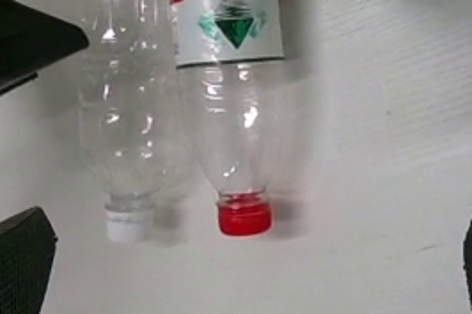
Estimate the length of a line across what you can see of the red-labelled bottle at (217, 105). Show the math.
True size ≈ 5.7 cm
Opposite edges: (183, 108), (276, 102)
Apparent size = sqrt((276 - 183)^2 + (108 - 102)^2) = 93 px
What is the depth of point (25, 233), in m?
0.135
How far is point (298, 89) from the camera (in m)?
0.427
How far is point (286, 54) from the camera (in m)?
0.428
